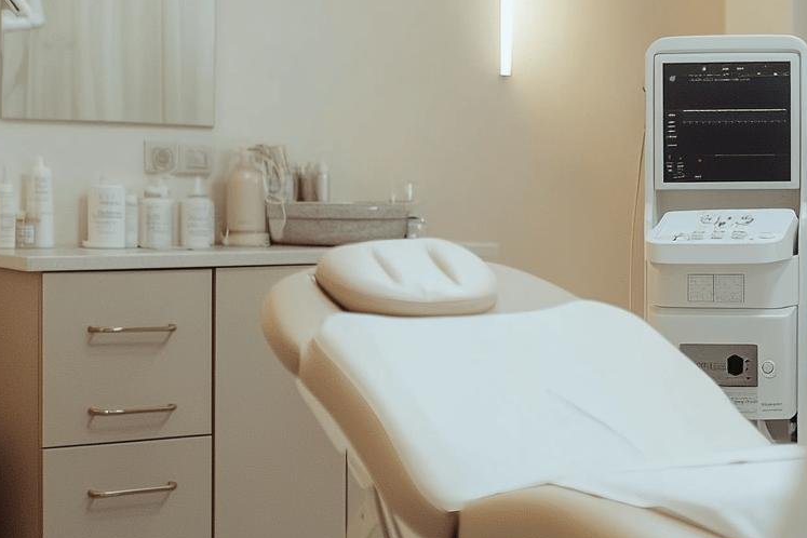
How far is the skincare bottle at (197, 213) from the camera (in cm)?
363.5
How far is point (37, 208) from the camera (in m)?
3.49
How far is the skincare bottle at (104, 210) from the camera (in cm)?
353.1
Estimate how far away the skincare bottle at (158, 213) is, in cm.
361.5
